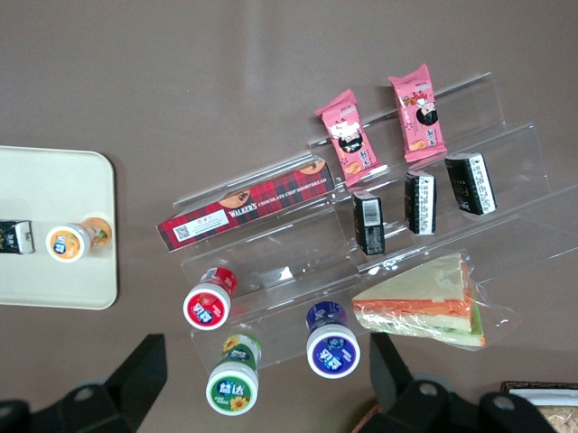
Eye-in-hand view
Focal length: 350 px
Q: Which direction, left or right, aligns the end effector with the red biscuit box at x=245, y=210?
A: Left
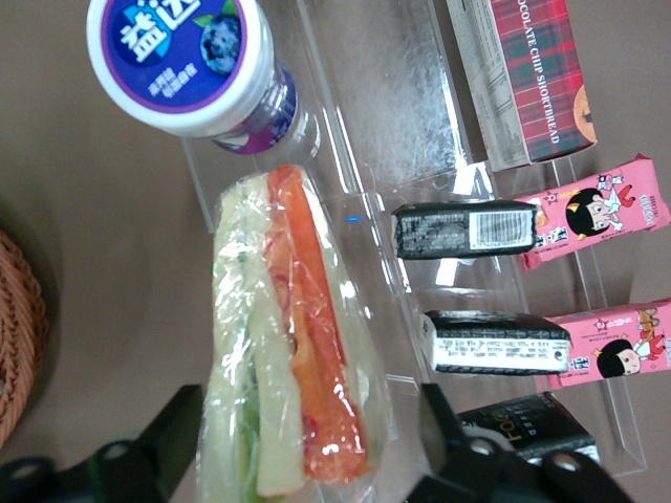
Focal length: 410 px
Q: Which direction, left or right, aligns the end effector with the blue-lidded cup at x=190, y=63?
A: Left
